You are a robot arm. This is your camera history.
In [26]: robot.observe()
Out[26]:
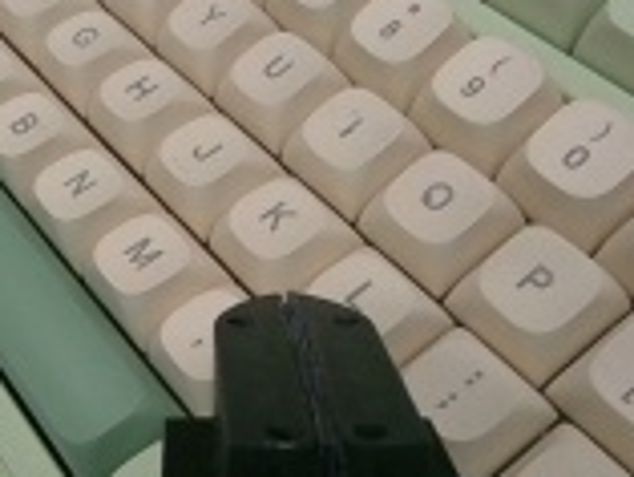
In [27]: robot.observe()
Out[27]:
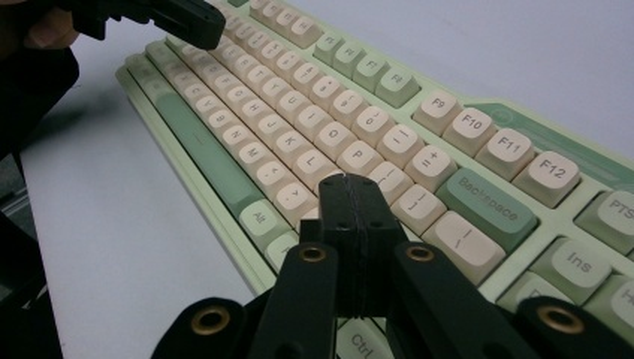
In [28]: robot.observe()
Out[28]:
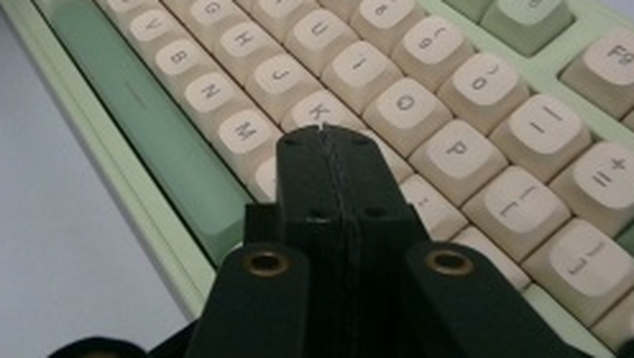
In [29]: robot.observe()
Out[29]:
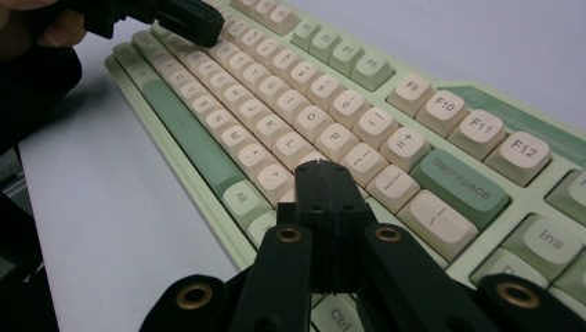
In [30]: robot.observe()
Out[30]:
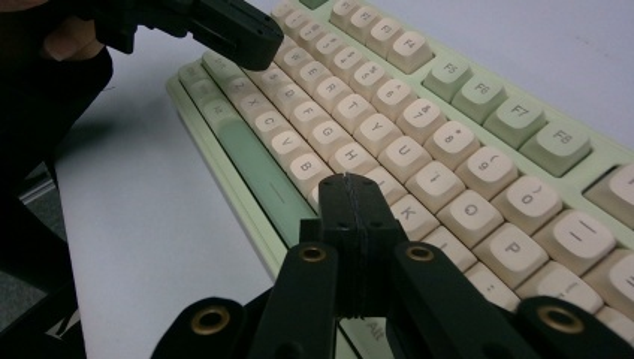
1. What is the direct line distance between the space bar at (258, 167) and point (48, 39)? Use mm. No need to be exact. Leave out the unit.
129
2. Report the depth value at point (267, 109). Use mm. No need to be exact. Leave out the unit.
178
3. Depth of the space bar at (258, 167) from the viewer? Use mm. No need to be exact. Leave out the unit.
160
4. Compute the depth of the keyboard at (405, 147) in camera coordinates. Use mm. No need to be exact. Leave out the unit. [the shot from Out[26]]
138
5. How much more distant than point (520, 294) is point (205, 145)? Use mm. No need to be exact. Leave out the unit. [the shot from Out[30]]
75
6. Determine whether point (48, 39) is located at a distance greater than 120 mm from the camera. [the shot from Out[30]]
Yes
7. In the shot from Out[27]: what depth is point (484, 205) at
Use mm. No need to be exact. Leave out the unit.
130
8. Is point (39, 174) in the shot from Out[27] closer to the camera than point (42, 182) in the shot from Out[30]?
Yes
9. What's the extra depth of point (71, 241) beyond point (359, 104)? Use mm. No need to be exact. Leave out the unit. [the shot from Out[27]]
28
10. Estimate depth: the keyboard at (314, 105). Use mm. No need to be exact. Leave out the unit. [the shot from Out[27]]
184
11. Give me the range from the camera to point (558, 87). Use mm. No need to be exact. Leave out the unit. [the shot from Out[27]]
199
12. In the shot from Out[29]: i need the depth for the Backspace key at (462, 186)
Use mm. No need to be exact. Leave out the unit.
124
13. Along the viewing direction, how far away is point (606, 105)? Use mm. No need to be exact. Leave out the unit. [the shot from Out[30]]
172
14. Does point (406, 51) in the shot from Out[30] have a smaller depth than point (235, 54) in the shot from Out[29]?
Yes
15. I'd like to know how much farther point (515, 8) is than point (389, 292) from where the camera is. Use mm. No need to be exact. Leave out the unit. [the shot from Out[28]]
77
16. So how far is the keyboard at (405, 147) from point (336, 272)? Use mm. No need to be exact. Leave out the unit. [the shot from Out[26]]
24
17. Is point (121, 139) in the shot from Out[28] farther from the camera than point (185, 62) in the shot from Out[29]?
No
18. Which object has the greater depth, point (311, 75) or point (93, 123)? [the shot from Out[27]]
point (93, 123)
